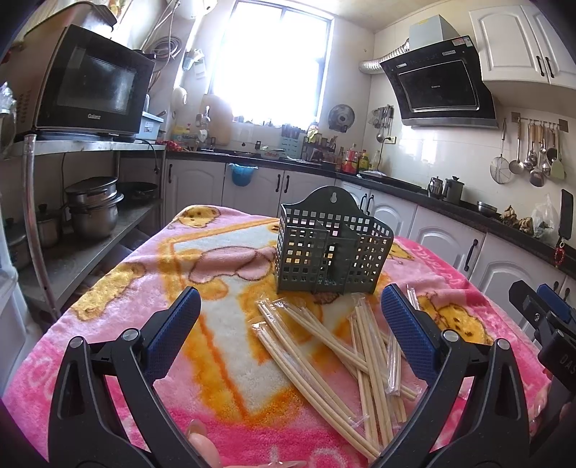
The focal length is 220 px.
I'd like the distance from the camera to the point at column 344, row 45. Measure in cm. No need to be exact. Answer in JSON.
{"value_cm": 179}
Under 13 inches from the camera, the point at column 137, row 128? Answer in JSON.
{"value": false}
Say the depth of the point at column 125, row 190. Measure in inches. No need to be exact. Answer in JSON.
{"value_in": 40}
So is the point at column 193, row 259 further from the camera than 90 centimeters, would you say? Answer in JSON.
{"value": false}
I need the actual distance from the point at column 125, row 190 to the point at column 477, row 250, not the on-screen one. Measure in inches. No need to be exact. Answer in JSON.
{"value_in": 67}
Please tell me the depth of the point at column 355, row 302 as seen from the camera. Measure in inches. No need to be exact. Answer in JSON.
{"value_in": 13}
